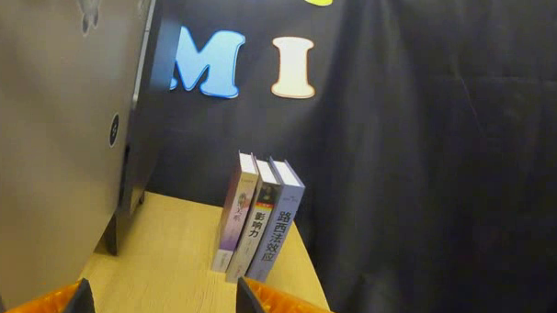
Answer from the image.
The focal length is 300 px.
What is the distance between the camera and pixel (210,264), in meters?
Roughly 0.521 meters.

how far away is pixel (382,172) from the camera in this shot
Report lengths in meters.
The camera is 0.947 meters from pixel (382,172).

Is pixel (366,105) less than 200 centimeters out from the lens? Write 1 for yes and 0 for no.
1

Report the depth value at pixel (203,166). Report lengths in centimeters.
Maybe 91.9 centimeters.

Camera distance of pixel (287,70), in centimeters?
About 102.2 centimeters.

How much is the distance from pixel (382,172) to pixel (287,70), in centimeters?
Close to 50.9 centimeters.

